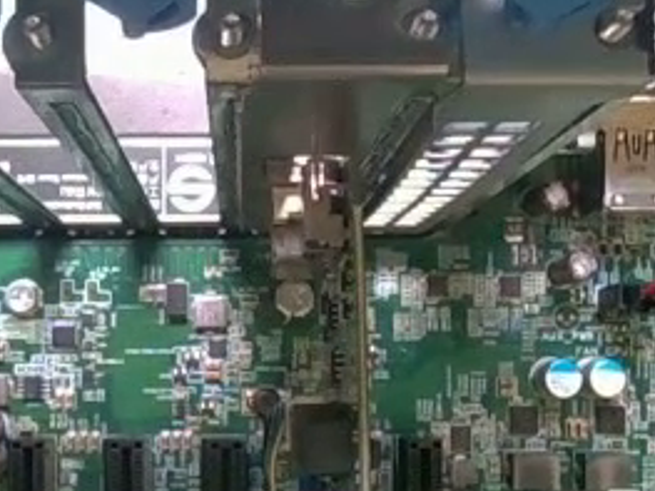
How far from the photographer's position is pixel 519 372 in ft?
0.71

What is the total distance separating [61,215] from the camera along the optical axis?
0.700 ft

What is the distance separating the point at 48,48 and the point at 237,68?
0.02m

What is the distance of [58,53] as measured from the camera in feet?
0.34

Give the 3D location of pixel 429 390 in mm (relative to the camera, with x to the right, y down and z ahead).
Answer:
(22, 31, 213)

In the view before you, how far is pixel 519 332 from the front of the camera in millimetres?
217

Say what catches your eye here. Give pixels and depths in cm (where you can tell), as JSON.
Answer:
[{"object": "gpu", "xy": [357, 487]}, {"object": "motherboard", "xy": [158, 360], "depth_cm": 20.9}]

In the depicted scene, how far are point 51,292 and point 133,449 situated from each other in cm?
3.9

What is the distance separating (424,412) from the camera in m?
0.21

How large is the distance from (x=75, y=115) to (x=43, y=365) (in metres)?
0.10

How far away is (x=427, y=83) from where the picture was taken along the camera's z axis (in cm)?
10.9

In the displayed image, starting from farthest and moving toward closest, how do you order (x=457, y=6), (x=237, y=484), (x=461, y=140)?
(x=237, y=484) > (x=461, y=140) > (x=457, y=6)

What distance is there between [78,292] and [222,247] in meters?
0.03

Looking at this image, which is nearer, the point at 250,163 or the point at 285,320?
the point at 250,163

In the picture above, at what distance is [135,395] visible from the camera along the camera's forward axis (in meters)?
0.21

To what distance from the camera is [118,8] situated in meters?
0.10

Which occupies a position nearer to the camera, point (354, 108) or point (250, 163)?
point (354, 108)

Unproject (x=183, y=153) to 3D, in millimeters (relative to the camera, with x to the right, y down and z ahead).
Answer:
(-32, -20, 216)
